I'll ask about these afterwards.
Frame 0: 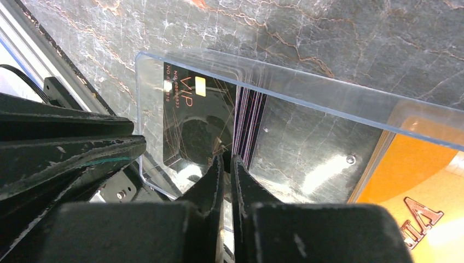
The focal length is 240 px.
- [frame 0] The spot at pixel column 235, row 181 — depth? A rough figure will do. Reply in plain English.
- The camera is separated from the spot at pixel column 235, row 181 by 99 mm.
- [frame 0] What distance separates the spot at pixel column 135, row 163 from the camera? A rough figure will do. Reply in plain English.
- The spot at pixel column 135, row 163 lies at roughly 290 mm from the camera.
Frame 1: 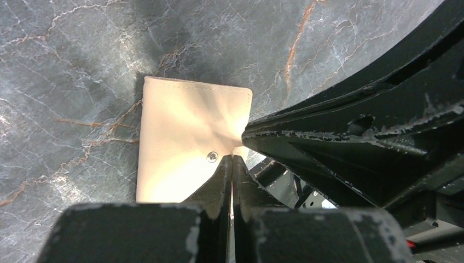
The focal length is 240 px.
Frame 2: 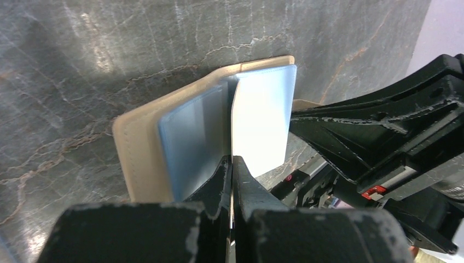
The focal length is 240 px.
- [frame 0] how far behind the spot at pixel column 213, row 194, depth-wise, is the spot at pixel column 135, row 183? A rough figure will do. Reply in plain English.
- The depth of the spot at pixel column 135, row 183 minus the depth of the spot at pixel column 213, row 194 comes out to 204 mm.
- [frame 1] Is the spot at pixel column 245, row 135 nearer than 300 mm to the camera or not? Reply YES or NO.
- YES
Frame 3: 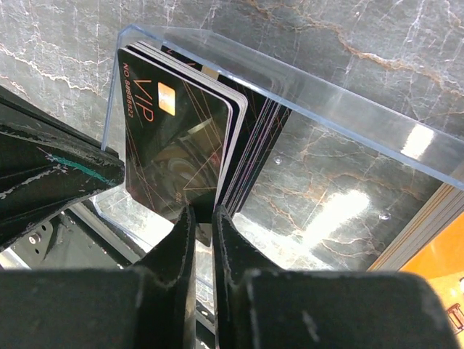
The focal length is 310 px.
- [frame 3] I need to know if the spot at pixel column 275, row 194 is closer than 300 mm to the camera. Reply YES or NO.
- YES
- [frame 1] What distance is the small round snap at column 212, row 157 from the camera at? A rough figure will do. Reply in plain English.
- Relative to the camera, the small round snap at column 212, row 157 sits at a depth of 163 mm.
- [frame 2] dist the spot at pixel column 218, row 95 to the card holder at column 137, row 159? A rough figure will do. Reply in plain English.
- As the crow flies, the spot at pixel column 218, row 95 to the card holder at column 137, row 159 is 63 mm.
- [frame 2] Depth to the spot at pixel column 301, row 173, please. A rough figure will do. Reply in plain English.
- The camera sees the spot at pixel column 301, row 173 at a depth of 316 mm.
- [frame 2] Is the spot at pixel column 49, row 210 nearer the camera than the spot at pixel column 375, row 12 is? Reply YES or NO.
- YES
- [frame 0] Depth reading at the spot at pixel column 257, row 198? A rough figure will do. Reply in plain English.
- The spot at pixel column 257, row 198 is at a depth of 80 mm.
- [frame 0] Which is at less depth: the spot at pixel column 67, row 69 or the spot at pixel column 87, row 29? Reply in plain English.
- Between the spot at pixel column 67, row 69 and the spot at pixel column 87, row 29, the one closer to the camera is the spot at pixel column 87, row 29.
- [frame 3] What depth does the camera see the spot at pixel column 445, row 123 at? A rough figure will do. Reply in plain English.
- The image puts the spot at pixel column 445, row 123 at a depth of 140 mm.
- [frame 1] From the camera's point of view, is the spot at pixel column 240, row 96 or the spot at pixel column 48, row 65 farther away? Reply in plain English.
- Given the spot at pixel column 48, row 65 and the spot at pixel column 240, row 96, the farther one from the lens is the spot at pixel column 240, row 96.
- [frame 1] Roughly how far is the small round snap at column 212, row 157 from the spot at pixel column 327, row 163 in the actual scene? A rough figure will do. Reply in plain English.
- The direct distance between the small round snap at column 212, row 157 and the spot at pixel column 327, row 163 works out to 78 mm.
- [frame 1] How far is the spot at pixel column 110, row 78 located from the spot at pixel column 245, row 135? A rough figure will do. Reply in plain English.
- The spot at pixel column 245, row 135 lies at a distance from the spot at pixel column 110, row 78 of about 85 mm.
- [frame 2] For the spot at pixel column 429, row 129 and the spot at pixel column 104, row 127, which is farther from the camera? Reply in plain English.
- Between the spot at pixel column 104, row 127 and the spot at pixel column 429, row 129, the one that lies farther from the camera is the spot at pixel column 429, row 129.
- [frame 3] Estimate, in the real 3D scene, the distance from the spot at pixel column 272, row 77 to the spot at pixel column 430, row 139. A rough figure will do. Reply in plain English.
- The spot at pixel column 430, row 139 lies at a distance from the spot at pixel column 272, row 77 of about 74 mm.
